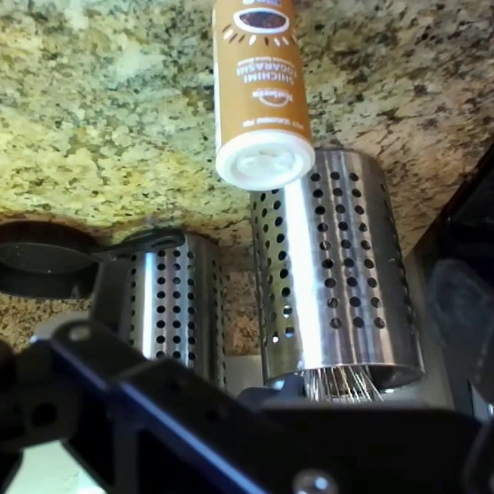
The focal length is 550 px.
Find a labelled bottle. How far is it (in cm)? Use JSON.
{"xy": [262, 74], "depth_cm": 27.5}
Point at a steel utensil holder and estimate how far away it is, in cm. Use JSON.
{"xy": [333, 262], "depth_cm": 41.0}
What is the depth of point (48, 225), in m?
0.572
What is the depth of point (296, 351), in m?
0.396
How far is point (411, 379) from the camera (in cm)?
42.4
